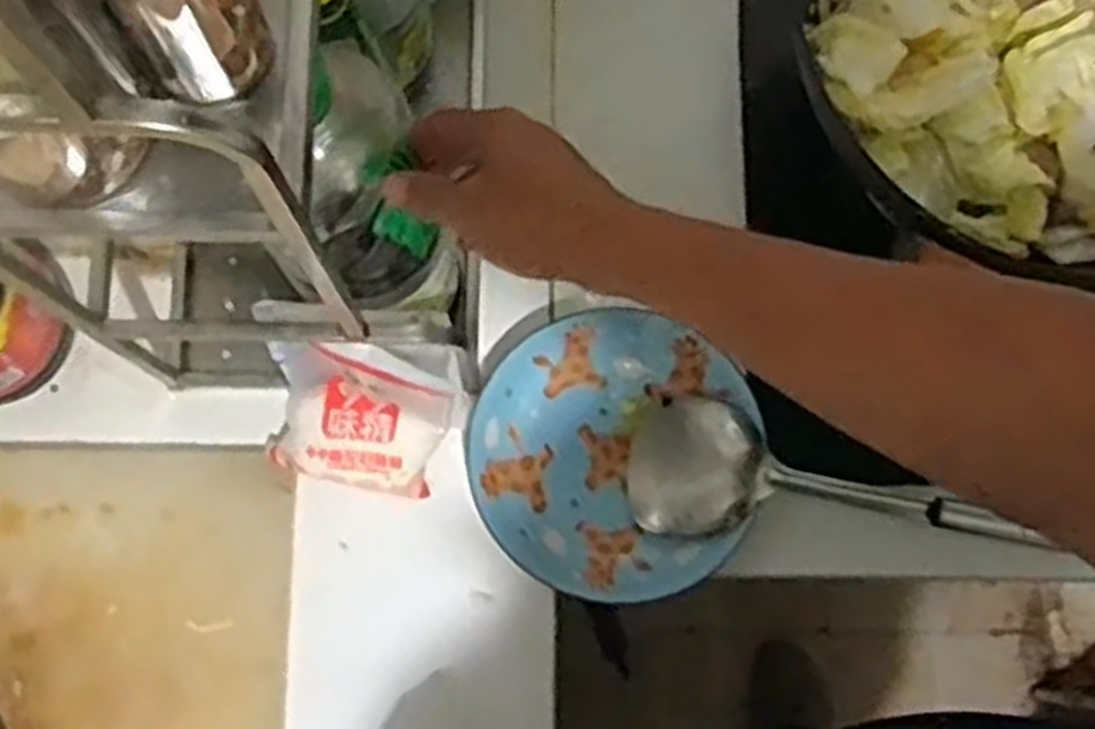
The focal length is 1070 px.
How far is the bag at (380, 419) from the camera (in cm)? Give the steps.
Edges: (284, 417), (465, 417)
True span ≈ 11.4 cm
Apparent span = 465 - 284 = 181 px
Distance from the camera = focal length * true span / apparent span = 1070 * 11.4 / 181 = 67.4 cm
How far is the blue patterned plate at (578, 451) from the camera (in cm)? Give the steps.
Edges: (463, 431), (763, 431)
True span ≈ 20.6 cm
Apparent span = 763 - 463 = 300 px
Distance from the camera = focal length * true span / apparent span = 1070 * 20.6 / 300 = 73.5 cm
